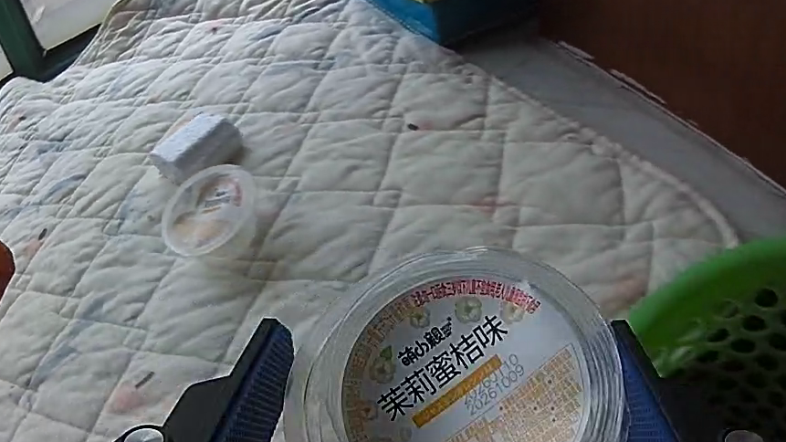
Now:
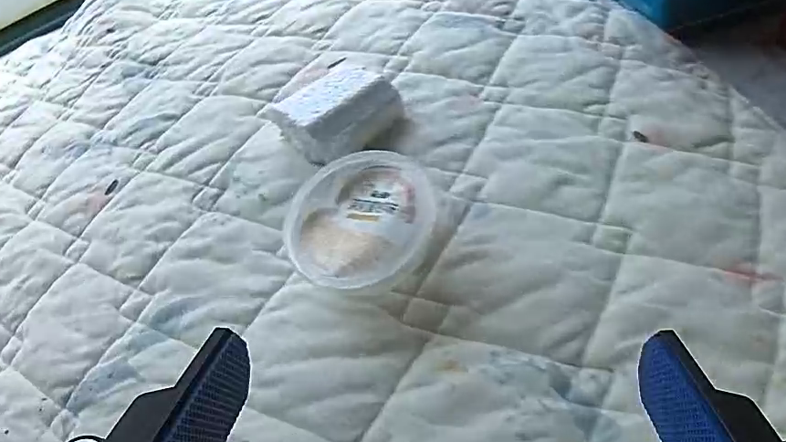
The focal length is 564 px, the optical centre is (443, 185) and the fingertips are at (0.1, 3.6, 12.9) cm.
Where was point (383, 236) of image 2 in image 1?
[222, 218]
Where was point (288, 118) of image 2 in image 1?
[161, 159]
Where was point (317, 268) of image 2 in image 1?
[183, 246]
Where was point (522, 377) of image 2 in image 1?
[323, 295]
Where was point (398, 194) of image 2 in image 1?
[231, 190]
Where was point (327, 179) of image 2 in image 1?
[186, 191]
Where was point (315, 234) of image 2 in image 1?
[179, 227]
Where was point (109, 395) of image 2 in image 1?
[58, 369]
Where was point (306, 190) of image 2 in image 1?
[173, 201]
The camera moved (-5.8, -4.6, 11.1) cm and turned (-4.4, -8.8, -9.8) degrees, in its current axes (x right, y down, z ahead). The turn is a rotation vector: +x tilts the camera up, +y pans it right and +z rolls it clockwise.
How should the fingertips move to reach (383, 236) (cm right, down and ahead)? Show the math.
Match in image 1: (222, 218)
Lens distortion: small
With the camera's turn undone = (222, 218) rotated by (4.4, 8.8, 9.8) degrees = (318, 145)
Shift in y = 145 − 236 = -91 px
Pixels from centre = 145 − 185 = -40 px
Depth = (focal length × move down − pixels from centre × move ahead) ÷ shift = (564 × (-4.6) − (-40) × 11.1) ÷ (-91) = (-2594.4 − (-444)) ÷ (-91) = -2150.4 ÷ (-91) = 23.6 cm
Right of the camera = (x − centre x) × depth ÷ focal length = (383 − 443) × 23.6 ÷ 564 = -2.5 cm
Down from the camera = (y − centre y) × depth ÷ focal length = (236 − 185) × 23.6 ÷ 564 = 2.1 cm
Offset = (right, down, depth) − fingertips = (-2.5, 2.1, 23.6) − (0.1, 3.6, 12.9) = (-2.6, -1.5, 10.7) cm
If I closed now, would that point be between the fingertips? no
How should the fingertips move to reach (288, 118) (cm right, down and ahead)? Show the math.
Match in image 1: (161, 159)
Lens distortion: too large to triangulate
Depth by eye ≈ 30.5 cm
Right of the camera ≈ -8.7 cm
Down from the camera ≈ -3.7 cm
Offset = (right, down, depth) − fingertips = (-8.7, -3.7, 30.5) − (0.1, 3.6, 12.9) = (-8.8, -7.3, 17.6) cm
If I closed now, would that point be between the fingertips? no
